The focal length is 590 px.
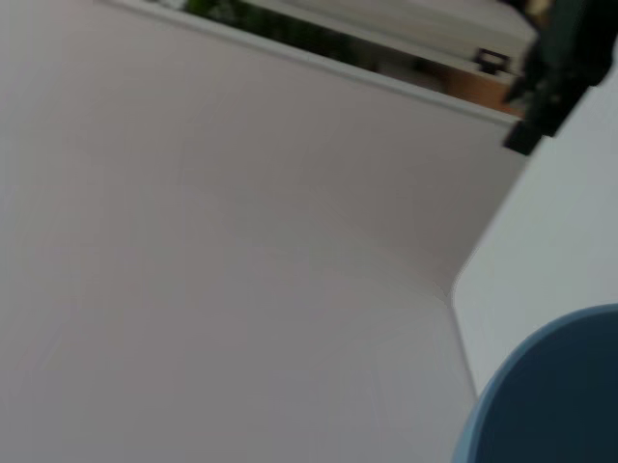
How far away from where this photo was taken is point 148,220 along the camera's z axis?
26.79 inches

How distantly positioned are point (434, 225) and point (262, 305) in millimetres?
341

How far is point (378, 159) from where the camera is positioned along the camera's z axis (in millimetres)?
961

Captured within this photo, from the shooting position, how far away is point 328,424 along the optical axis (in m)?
0.53

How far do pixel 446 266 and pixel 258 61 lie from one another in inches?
22.53

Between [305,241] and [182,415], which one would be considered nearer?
[182,415]

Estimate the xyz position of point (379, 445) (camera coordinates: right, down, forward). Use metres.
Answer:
(0.070, 0.190, 0.532)

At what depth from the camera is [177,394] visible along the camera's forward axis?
1.679 feet

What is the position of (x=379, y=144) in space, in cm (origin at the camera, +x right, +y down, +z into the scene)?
(13.3, -15.5, 100.9)

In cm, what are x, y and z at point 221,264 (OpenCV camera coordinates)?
(-9.1, 3.4, 65.8)

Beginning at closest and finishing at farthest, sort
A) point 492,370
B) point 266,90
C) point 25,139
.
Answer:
1. point 492,370
2. point 25,139
3. point 266,90

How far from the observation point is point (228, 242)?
0.69 meters

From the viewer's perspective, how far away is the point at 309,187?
835 mm

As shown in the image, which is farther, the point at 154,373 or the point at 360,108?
the point at 360,108

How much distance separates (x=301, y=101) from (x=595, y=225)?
2.098 feet

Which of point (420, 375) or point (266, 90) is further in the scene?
point (266, 90)

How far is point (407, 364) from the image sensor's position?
2.040ft

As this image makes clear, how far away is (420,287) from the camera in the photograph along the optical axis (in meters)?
0.73

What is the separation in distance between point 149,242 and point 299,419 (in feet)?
0.86

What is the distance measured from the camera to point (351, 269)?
2.348 feet

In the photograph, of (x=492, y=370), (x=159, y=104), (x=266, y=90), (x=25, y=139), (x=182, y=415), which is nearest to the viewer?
(x=182, y=415)

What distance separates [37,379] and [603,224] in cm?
48.4

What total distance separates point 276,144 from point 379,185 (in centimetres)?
16.9
